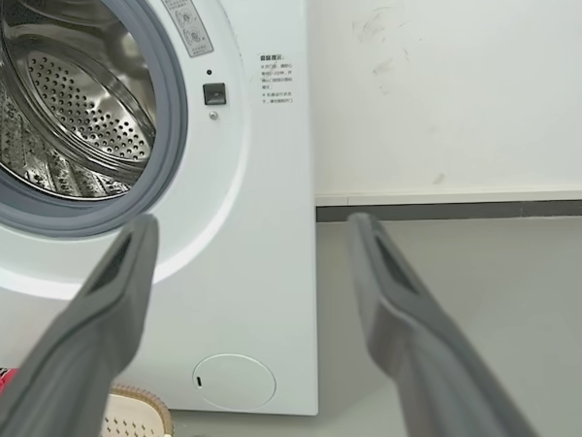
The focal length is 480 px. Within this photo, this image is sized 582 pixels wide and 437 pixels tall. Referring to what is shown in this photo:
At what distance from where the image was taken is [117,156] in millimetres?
905

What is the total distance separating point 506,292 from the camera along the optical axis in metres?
0.94

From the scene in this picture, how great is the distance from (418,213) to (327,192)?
22.1 centimetres

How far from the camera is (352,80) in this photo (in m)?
1.04

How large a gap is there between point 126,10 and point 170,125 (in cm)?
11.9

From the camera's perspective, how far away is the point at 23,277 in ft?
1.95

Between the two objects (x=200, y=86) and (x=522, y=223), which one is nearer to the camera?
(x=200, y=86)

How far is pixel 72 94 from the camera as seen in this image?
854mm

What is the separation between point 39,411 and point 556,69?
1.15 meters

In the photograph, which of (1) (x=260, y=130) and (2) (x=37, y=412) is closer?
(2) (x=37, y=412)

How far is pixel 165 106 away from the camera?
1.573 feet

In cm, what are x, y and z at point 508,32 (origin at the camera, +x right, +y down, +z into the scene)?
(42.8, -36.9, 97.9)

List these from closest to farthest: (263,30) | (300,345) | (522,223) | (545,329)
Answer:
1. (263,30)
2. (300,345)
3. (545,329)
4. (522,223)

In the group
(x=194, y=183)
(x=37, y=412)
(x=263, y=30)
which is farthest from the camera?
(x=194, y=183)

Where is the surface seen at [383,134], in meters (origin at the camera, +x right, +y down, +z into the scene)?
(0.204, -0.189, 1.098)

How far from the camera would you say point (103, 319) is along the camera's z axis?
8.1cm

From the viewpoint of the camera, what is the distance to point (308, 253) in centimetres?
54.2

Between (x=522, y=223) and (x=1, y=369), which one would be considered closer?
(x=1, y=369)

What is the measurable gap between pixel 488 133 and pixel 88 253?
2.871ft

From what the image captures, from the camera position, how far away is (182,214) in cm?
54.3

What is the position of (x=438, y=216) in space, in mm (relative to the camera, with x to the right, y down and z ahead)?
(347, -7, 1181)

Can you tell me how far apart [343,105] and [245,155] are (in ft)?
2.08

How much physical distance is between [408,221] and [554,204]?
32.5cm
